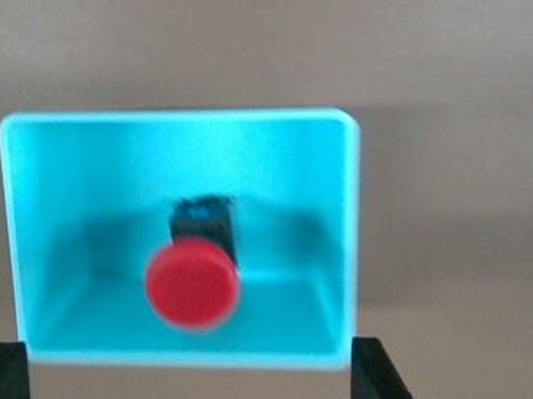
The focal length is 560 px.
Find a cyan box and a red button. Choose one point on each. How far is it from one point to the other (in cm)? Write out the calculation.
Cyan box: at (94, 180), depth: about 29.9 cm
Red button: at (192, 280), depth: about 22.1 cm
Difference in the image plane: about 6.7 cm
Depth difference = 29.9 - 22.1 = 7.8 cm
Distance = sqrt(difference in the image plane^2 + depth difference^2) = sqrt(6.7^2 + 7.8^2) = 10.3 cm
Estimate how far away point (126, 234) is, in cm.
30.4
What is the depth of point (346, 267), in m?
0.23
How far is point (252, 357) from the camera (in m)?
0.24
